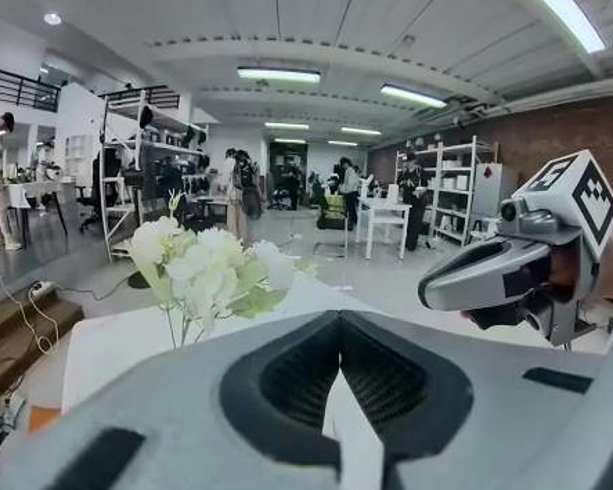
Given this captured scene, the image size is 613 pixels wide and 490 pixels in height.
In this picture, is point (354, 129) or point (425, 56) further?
point (354, 129)

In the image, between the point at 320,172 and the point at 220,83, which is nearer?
the point at 220,83

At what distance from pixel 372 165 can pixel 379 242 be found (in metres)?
2.364

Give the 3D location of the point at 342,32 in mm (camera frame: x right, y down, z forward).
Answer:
(349, -2489, 1674)

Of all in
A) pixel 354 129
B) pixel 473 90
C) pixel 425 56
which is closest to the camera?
pixel 425 56

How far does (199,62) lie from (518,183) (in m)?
5.697

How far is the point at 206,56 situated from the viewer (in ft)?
6.690

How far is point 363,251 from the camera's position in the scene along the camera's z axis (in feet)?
10.307

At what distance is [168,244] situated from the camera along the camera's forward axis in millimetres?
185

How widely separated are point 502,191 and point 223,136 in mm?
6008

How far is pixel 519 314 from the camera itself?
143 mm

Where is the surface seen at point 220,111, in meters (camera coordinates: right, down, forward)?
(-2.223, -3.189, 4.385)

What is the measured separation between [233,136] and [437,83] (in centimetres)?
460.2

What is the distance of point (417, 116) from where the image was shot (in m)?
3.860

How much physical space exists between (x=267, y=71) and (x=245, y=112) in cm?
247.0

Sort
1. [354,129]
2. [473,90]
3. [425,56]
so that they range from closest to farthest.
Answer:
[425,56], [473,90], [354,129]

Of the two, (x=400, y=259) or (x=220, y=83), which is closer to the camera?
(x=400, y=259)

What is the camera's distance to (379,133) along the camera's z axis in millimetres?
4382

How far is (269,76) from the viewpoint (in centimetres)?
239.8

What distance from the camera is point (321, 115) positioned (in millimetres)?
4396

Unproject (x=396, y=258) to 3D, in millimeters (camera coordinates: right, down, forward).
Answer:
(1298, 220, 2887)

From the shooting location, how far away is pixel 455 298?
13.8 cm

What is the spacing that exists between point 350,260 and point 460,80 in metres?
3.365
